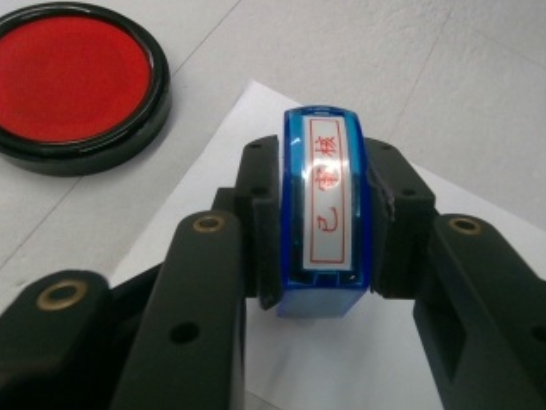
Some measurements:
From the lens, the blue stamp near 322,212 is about 9.0 centimeters away.
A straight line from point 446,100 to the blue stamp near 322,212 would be 11.8 centimeters long.
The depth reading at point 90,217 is 12.9 centimeters.
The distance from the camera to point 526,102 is 17.8 centimeters.
